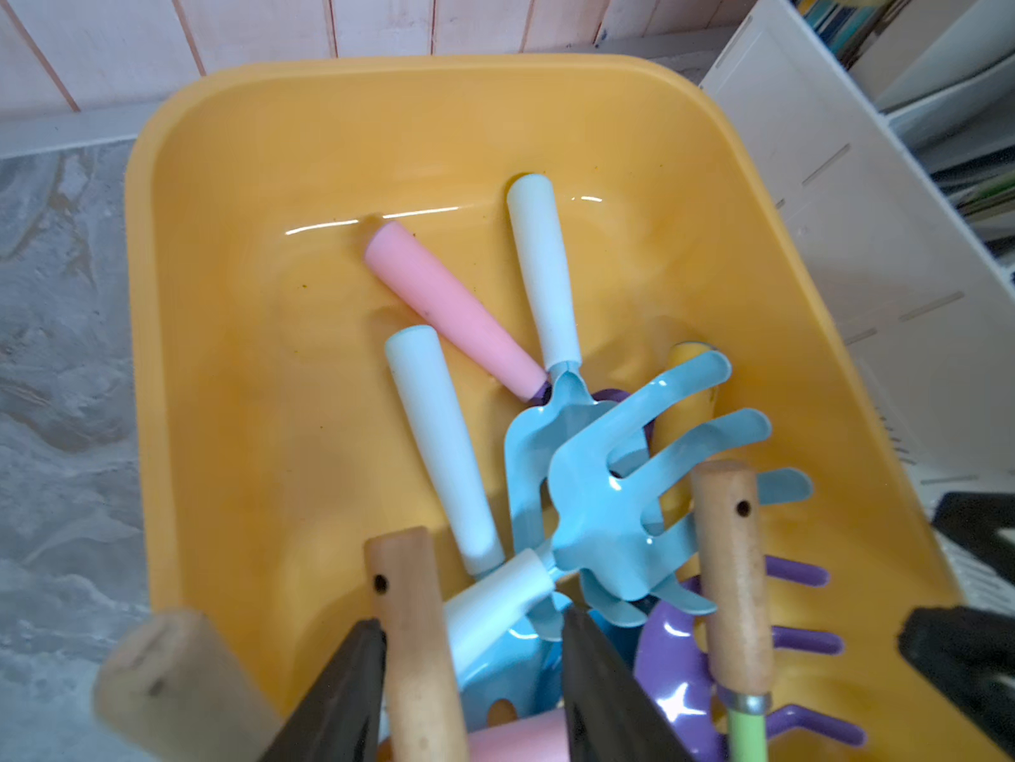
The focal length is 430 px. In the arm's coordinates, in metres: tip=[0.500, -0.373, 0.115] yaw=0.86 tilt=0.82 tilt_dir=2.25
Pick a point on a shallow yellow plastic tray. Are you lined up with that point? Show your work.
Shallow yellow plastic tray: pixel (281, 152)
Going straight down, the gripper lands at: (439, 601)
Offset right in the image ~ -0.067 m
Offset up in the image ~ 0.148 m
Image right, in the arm's axes = (cos(yaw), sin(yaw)) = (cos(0.86), sin(0.86)) = (0.652, 0.758)
Image up, in the arm's axes = (-sin(yaw), cos(yaw)) = (-0.758, 0.652)
Move = offset right * image right + offset up * image up = -0.067 * (0.652, 0.758) + 0.148 * (-0.758, 0.652) = (-0.156, 0.046) m
Target = tip + move = (0.500, -0.373) + (-0.156, 0.046) = (0.344, -0.327) m
Length of the move = sqrt((-0.156)**2 + 0.046**2) = 0.163 m
Lined up (within 0.02 m)? 0.163 >= 0.02, so no
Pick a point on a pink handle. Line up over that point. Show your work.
Pink handle: pixel (408, 268)
Going straight down, the gripper lands at: (439, 601)
Offset right in the image ~ -0.017 m
Offset up in the image ~ 0.121 m
Image right, in the arm's axes = (cos(yaw), sin(yaw)) = (cos(0.86), sin(0.86)) = (0.652, 0.758)
Image up, in the arm's axes = (-sin(yaw), cos(yaw)) = (-0.758, 0.652)
Move = offset right * image right + offset up * image up = -0.017 * (0.652, 0.758) + 0.121 * (-0.758, 0.652) = (-0.103, 0.066) m
Target = tip + move = (0.500, -0.373) + (-0.103, 0.066) = (0.397, -0.307) m
Length of the move = sqrt((-0.103)**2 + 0.066**2) = 0.122 m
Lined up already (within 0.02 m)? 0.122 >= 0.02, so no
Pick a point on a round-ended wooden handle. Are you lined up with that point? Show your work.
Round-ended wooden handle: pixel (726, 506)
Going straight down, the gripper lands at: (439, 601)
Offset right in the image ~ 0.094 m
Offset up in the image ~ 0.030 m
Image right, in the arm's axes = (cos(yaw), sin(yaw)) = (cos(0.86), sin(0.86)) = (0.652, 0.758)
Image up, in the arm's axes = (-sin(yaw), cos(yaw)) = (-0.758, 0.652)
Move = offset right * image right + offset up * image up = 0.094 * (0.652, 0.758) + 0.030 * (-0.758, 0.652) = (0.039, 0.091) m
Target = tip + move = (0.500, -0.373) + (0.039, 0.091) = (0.539, -0.282) m
Length of the move = sqrt(0.039**2 + 0.091**2) = 0.099 m
Lined up (within 0.02 m)? 0.099 >= 0.02, so no
